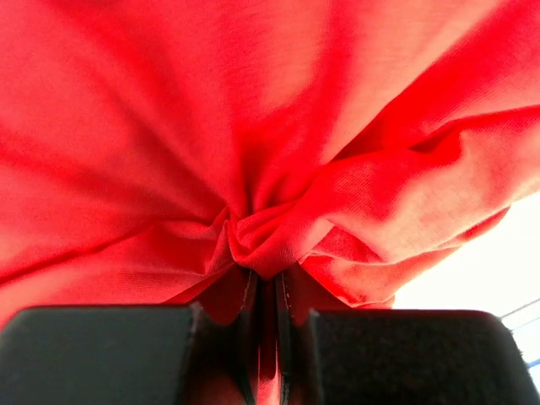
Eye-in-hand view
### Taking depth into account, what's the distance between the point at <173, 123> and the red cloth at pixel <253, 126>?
1.0 inches

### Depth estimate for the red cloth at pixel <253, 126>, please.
4.3 inches

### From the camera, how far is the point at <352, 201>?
4.2 inches

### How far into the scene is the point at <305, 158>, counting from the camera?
4.4 inches

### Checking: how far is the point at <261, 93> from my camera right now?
4.1 inches

